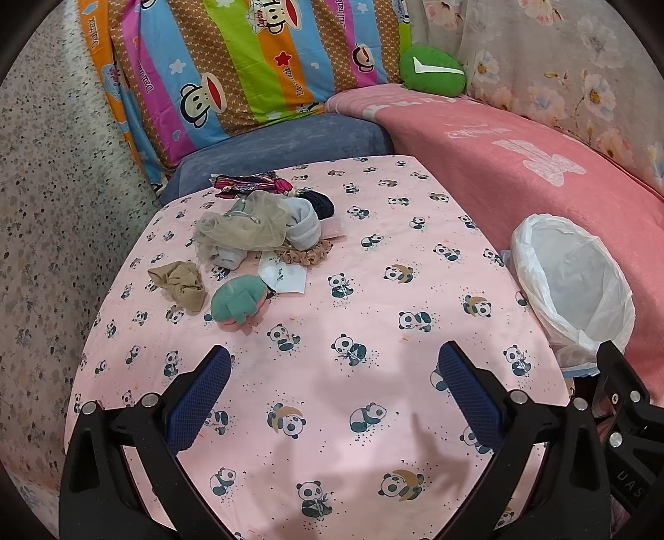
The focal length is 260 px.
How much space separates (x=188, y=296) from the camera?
0.284m

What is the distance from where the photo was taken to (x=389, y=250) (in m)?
0.331

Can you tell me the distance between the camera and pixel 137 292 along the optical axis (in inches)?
13.60

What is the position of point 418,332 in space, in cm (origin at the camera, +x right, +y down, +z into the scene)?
(8.7, 6.4, 24.6)

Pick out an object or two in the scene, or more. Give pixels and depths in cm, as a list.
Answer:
- striped multicolor wrapper (245,183): 38.3 cm
- panda-print table (374,291): 29.0 cm
- grey sock (305,227): 30.4 cm

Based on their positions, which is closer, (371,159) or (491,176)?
(491,176)

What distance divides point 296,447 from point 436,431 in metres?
0.121

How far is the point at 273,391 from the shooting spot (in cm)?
22.0

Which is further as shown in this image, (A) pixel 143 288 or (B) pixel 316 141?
(B) pixel 316 141

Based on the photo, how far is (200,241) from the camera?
316mm

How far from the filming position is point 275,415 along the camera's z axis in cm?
20.2

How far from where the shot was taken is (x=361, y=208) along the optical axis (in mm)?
407

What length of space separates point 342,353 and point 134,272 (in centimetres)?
42.7

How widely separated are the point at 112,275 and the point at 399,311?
30.94 inches

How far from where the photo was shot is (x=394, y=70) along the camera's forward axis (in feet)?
3.288

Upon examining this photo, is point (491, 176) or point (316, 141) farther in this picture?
point (316, 141)

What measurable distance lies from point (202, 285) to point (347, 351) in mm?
206

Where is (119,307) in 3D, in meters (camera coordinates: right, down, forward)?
(-0.371, 0.065, 0.327)
